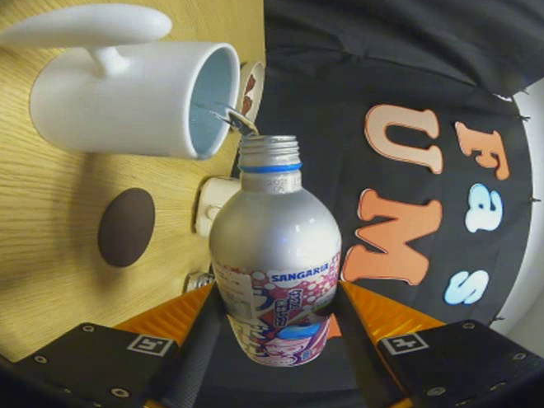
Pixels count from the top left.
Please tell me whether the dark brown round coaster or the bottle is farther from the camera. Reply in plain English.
The dark brown round coaster is further away.

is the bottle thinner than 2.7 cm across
No.

